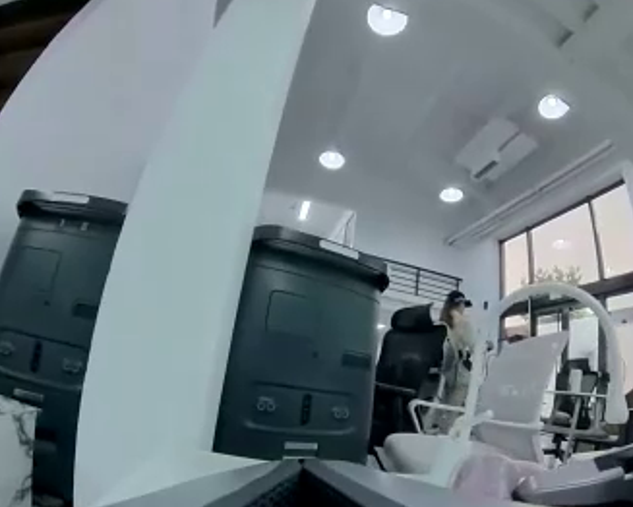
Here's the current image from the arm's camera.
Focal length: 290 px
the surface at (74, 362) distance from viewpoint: 0.6 m.
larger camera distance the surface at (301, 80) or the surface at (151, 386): The surface at (301, 80).
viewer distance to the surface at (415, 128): 5.4 m.
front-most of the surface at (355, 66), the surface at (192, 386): The surface at (192, 386).
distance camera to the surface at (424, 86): 4.6 m.
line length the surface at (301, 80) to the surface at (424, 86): 2.0 m.
